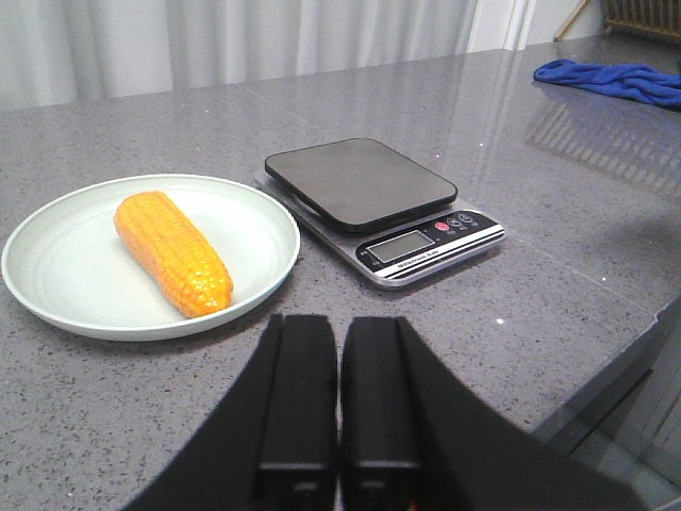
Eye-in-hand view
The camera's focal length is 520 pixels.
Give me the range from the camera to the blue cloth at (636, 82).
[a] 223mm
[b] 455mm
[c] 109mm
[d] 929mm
d
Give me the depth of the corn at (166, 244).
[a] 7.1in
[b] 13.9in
b
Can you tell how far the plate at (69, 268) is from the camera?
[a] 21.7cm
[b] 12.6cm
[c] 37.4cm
c
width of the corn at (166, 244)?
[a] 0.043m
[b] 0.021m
a
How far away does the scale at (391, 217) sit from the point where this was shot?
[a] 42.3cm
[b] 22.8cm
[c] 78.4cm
a
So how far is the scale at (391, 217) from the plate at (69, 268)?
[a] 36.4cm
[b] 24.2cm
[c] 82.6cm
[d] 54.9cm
b
